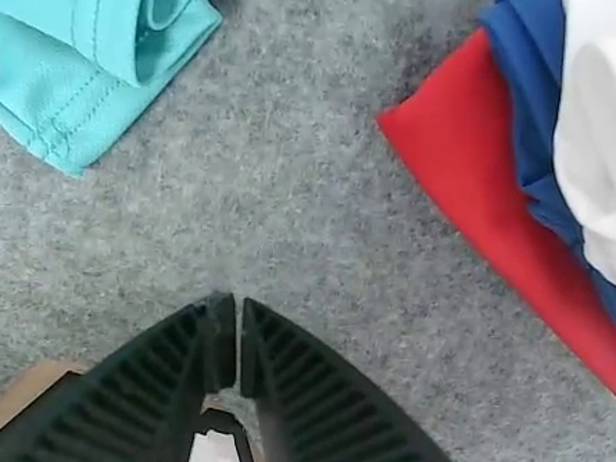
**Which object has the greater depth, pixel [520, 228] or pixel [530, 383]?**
Pixel [530, 383].

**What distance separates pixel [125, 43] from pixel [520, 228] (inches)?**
About 5 in.

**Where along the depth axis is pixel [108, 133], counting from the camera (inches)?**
About 8 in.

